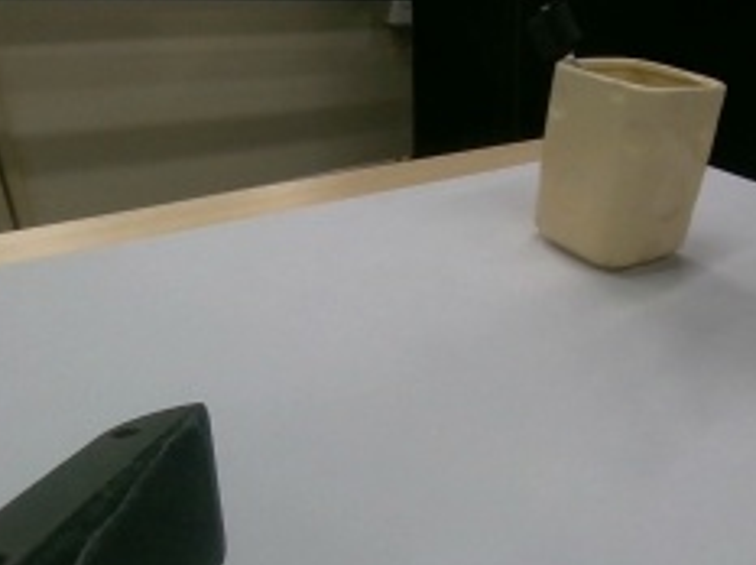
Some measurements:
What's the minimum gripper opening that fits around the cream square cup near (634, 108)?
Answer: I'd say 9.8 cm.
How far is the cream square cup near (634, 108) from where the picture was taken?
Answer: The cream square cup near (634, 108) sits about 37.7 cm away.
